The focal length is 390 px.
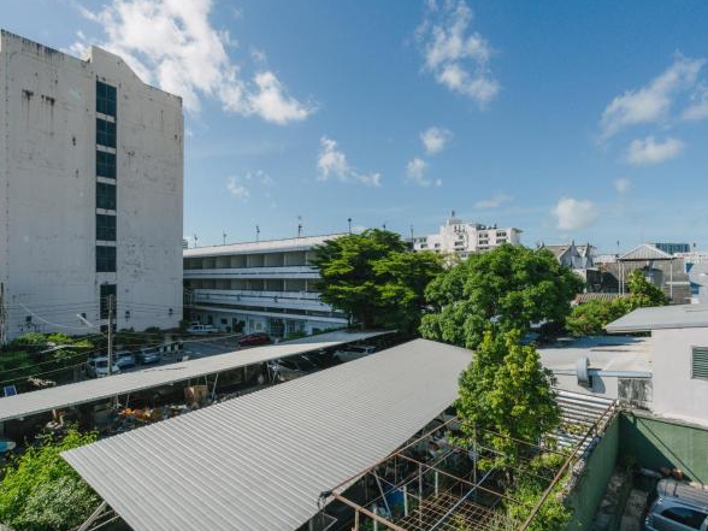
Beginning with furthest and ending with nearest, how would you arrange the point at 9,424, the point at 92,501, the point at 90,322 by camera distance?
the point at 90,322 > the point at 9,424 > the point at 92,501

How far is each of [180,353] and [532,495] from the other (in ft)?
95.8

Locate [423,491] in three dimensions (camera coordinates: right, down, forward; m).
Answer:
(1.82, 5.95, 10.15)

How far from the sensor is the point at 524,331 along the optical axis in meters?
18.5

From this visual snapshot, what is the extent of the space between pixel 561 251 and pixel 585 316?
2978 centimetres

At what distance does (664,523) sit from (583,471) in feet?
7.66

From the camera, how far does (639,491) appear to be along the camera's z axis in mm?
11418

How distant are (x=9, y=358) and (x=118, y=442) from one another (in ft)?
61.6

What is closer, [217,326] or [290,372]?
[290,372]

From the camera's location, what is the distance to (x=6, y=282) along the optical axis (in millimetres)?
26898

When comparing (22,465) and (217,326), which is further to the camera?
(217,326)

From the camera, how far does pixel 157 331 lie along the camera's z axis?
33.9 m

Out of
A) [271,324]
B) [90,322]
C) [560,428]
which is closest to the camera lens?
[560,428]

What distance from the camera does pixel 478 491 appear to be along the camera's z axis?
1047 centimetres

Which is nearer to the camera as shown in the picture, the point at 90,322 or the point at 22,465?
the point at 22,465

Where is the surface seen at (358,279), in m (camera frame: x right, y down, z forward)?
(0.25, 0.92, 24.25)

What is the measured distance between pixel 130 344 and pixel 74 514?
84.7 ft

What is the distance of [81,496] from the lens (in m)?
7.87

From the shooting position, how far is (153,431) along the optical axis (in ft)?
29.0

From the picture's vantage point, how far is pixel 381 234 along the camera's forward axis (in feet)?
84.7

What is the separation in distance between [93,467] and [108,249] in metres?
29.9

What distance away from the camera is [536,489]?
8830 millimetres

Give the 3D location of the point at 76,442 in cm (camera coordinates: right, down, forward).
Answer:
(-684, 436, 945)
